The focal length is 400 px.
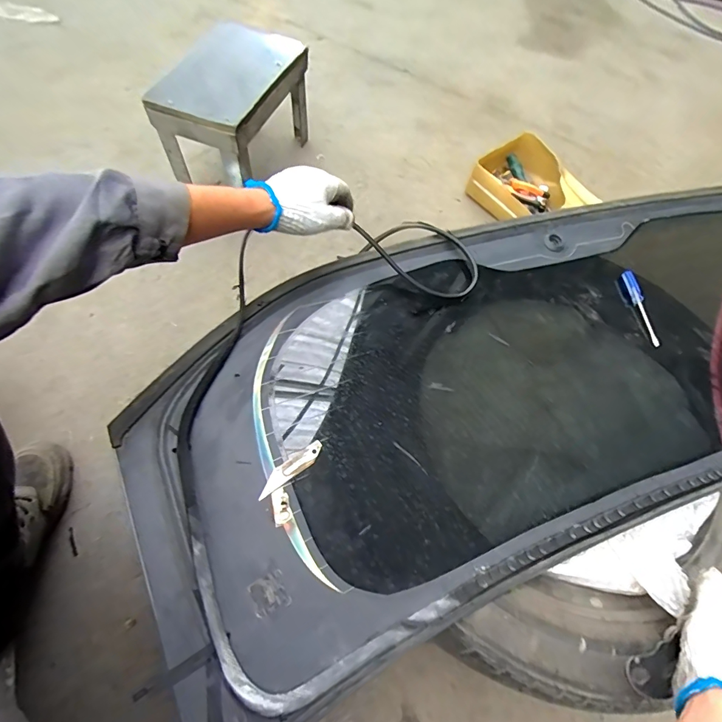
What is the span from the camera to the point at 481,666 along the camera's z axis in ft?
1.330

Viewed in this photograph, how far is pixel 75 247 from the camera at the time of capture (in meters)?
0.293

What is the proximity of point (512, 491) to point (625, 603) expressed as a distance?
0.516 feet

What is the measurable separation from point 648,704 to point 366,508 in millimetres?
325

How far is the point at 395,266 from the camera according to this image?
0.574m

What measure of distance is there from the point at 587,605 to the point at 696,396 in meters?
0.323

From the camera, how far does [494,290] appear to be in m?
0.587

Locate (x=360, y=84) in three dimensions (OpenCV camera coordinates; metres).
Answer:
(-0.003, -0.941, 1.361)

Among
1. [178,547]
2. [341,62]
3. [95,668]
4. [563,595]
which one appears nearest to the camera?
[178,547]

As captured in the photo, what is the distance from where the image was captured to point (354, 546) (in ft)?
1.309

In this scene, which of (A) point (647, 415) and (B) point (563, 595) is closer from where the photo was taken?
(B) point (563, 595)

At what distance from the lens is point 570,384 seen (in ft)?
1.755

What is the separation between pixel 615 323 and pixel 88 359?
87.2 centimetres

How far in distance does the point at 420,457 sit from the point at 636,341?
376mm

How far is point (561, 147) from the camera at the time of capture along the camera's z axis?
1.128 meters

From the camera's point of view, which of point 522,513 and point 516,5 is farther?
point 516,5

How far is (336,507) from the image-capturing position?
41.3 cm

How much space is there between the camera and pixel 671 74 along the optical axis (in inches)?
54.60

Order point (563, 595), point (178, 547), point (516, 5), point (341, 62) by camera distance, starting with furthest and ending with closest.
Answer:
point (516, 5) > point (341, 62) > point (563, 595) > point (178, 547)

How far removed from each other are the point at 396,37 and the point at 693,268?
123.1 cm

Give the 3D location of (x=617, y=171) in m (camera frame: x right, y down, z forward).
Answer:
(0.737, -0.545, 1.147)

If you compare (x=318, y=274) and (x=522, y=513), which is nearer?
(x=522, y=513)

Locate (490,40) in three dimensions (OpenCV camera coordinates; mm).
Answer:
(436, -1083, 1351)
